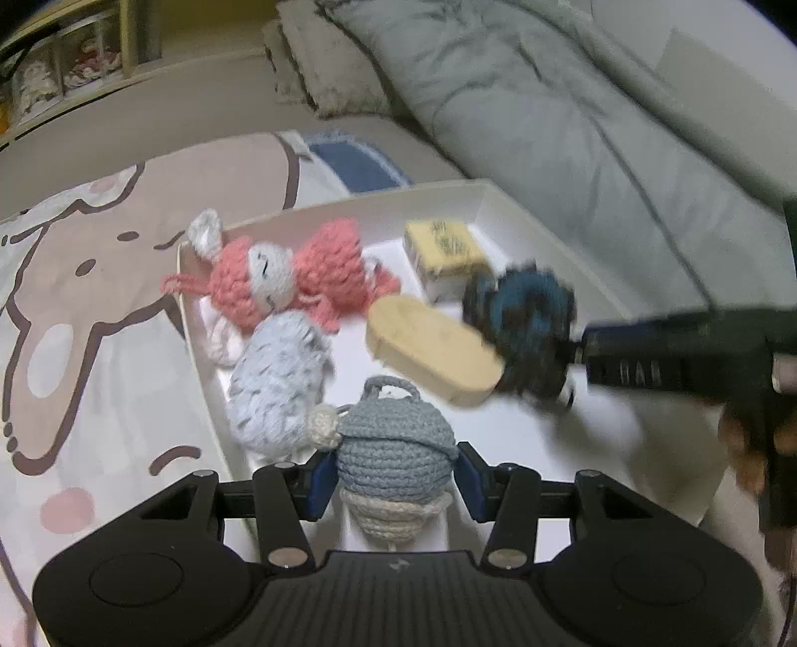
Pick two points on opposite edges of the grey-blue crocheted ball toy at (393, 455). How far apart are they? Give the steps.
Real span ≈ 4.3 cm
Edges: (342, 484), (449, 425)
Span in the image = √((449 − 342)² + (484 − 425)²) = 122 px
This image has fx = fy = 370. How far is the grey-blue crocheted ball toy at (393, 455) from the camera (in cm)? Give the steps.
Distance from the camera = focal length × real span / span in the image = 370 × 4.3 / 122 = 13.0 cm
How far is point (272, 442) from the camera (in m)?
0.165
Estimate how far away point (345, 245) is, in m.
0.207
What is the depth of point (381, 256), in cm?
28.2
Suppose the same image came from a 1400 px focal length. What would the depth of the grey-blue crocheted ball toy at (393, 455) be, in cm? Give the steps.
Distance from the camera = focal length × real span / span in the image = 1400 × 4.3 / 122 = 49.3 cm
